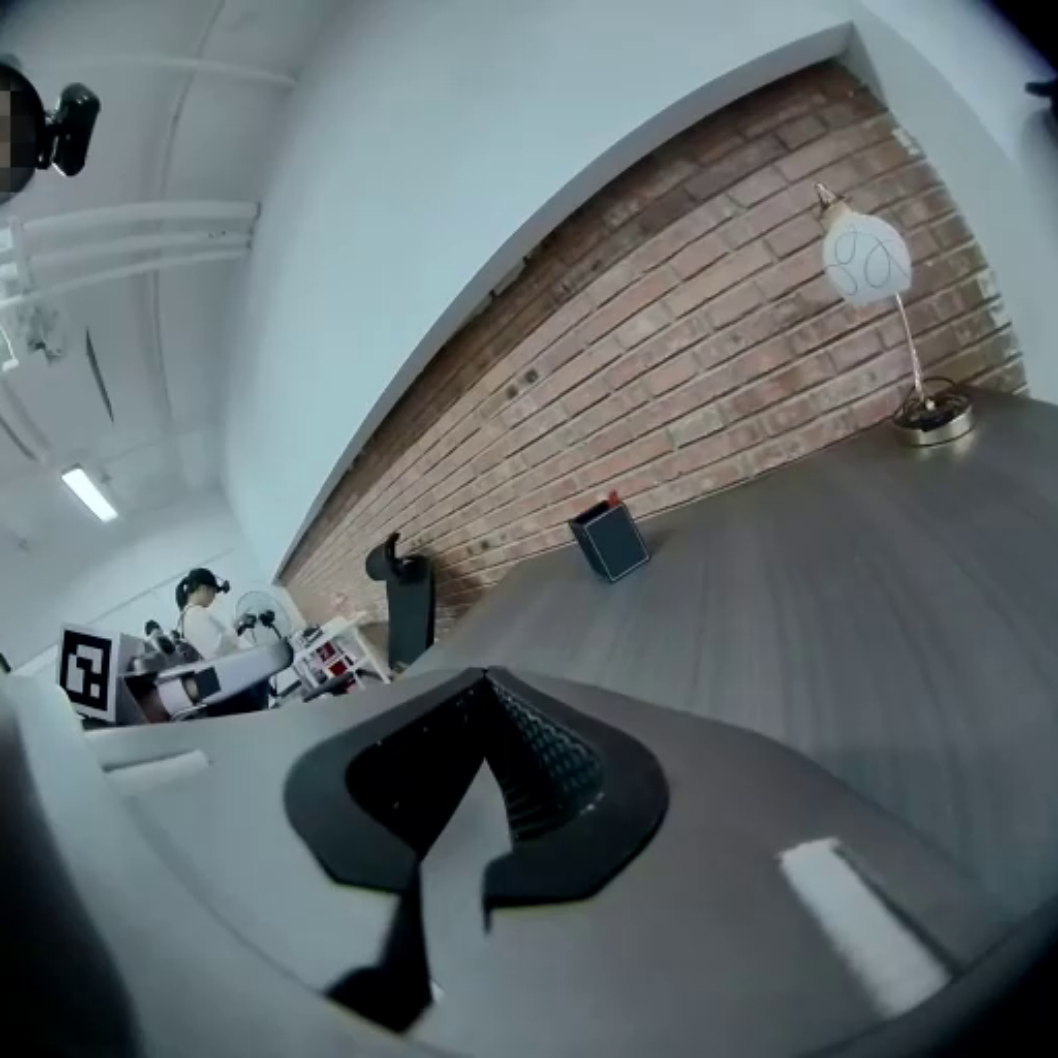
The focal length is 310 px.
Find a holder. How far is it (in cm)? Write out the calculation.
Position in the image: (610, 544)
Edge pixels: (585, 554), (635, 525)
Size in the image = √((635 - 585)² + (554 - 525)²) = 58 px
True size ≈ 10.0 cm
Depth = focal length × true size / size in the image = 310 × 10.0 / 58 = 53.4 cm
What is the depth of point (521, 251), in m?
0.547
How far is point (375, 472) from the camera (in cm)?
128.9
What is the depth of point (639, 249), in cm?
47.7
